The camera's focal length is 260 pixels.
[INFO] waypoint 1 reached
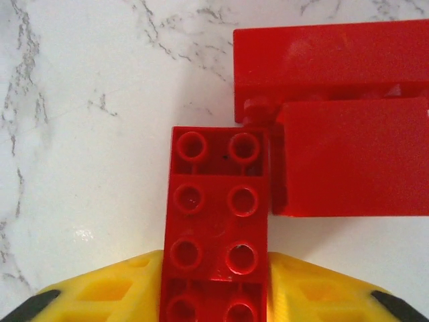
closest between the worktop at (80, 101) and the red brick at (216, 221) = The red brick
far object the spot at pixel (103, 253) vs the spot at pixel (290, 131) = The spot at pixel (103, 253)
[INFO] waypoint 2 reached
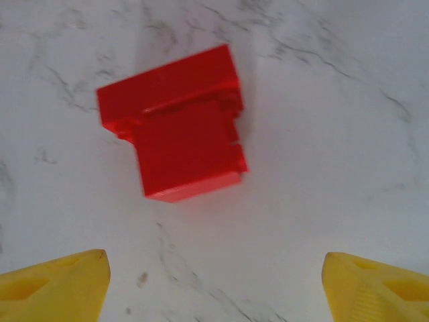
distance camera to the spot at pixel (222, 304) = 12 cm
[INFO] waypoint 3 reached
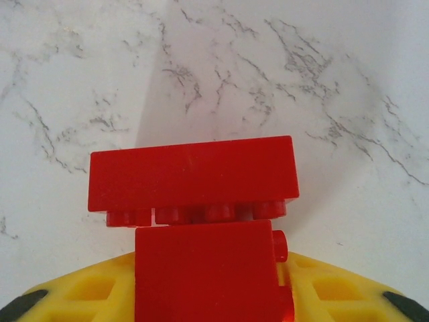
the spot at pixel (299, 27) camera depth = 13 cm
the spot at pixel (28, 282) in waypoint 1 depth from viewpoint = 10 cm
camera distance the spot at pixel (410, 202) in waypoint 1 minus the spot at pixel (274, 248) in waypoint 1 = -3 cm
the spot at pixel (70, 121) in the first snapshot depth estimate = 11 cm
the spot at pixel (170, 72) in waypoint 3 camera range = 13 cm
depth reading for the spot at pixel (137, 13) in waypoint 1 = 12 cm
